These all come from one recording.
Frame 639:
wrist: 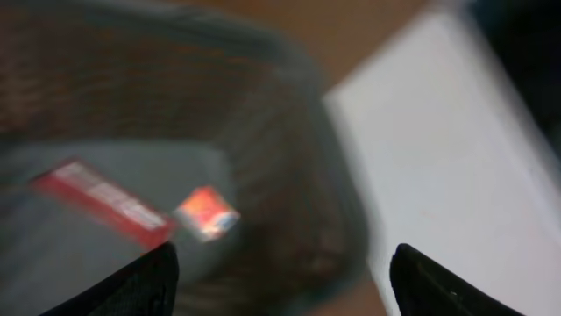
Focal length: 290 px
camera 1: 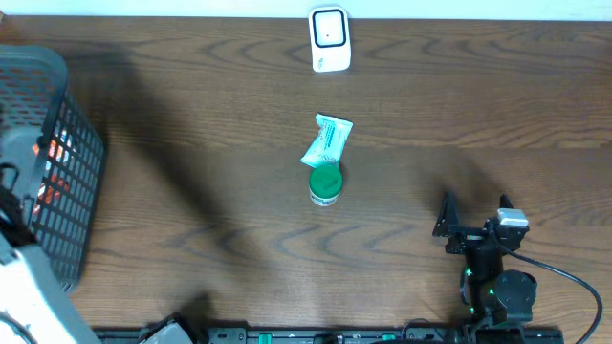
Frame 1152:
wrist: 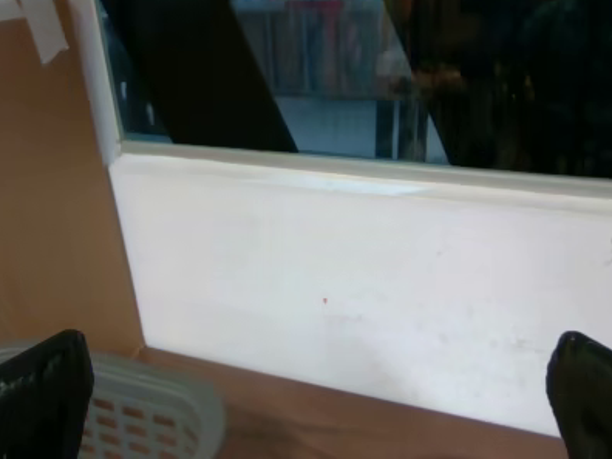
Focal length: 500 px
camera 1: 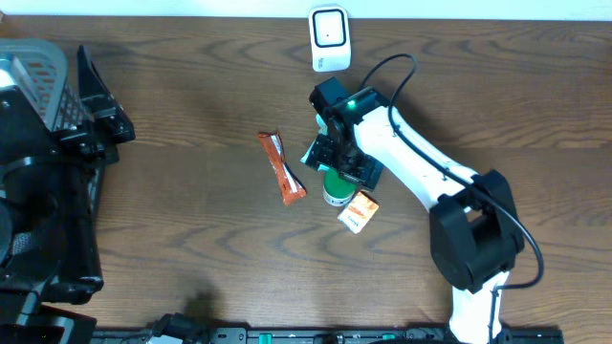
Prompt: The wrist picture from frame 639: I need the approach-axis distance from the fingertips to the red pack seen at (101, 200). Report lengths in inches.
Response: 9.9 inches

